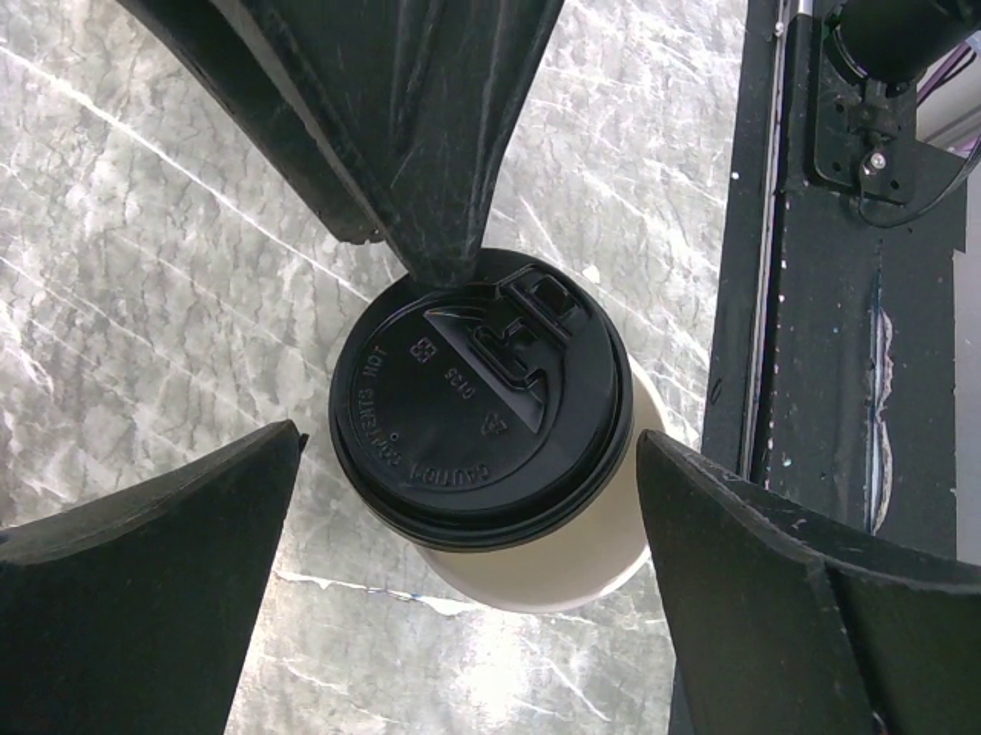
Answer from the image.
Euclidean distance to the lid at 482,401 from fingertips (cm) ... 1.5
